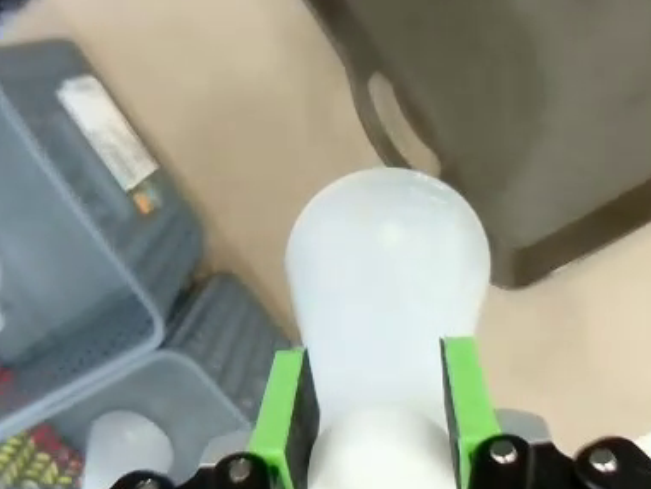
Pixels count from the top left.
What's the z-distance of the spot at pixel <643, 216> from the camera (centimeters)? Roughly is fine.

39

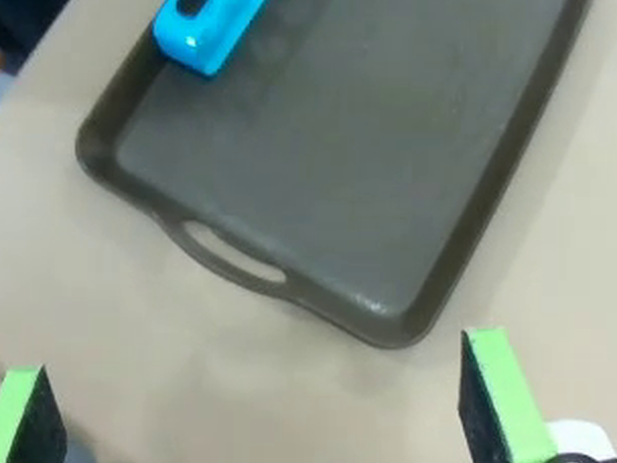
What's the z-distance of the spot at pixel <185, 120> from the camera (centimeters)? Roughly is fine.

54

